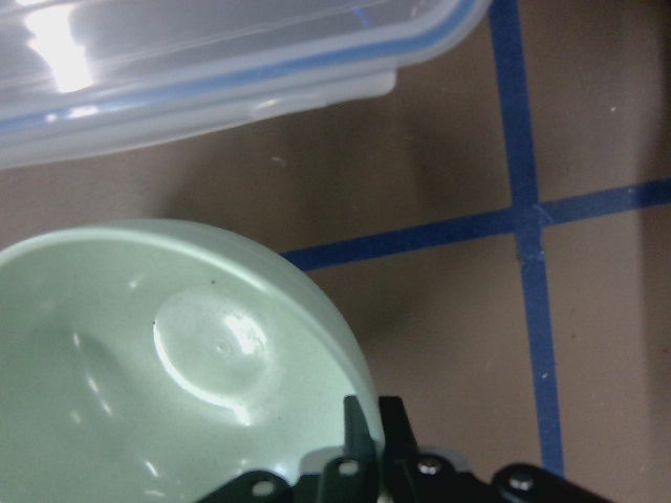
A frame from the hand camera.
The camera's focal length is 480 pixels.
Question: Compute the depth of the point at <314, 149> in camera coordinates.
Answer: 183 mm

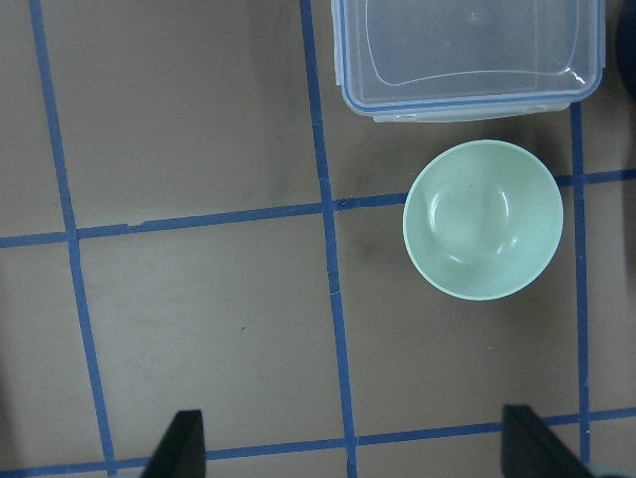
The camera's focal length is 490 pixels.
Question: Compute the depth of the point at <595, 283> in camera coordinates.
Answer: 475 mm

